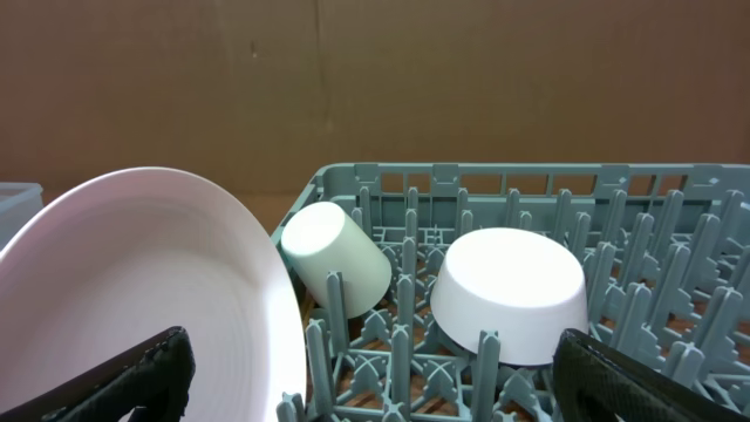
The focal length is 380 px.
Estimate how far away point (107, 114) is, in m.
0.639
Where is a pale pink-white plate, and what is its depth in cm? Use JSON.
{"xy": [144, 257], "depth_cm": 18.8}
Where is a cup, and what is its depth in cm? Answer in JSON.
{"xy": [326, 245], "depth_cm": 28.7}
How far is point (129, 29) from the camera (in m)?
0.569
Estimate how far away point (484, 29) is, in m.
0.511
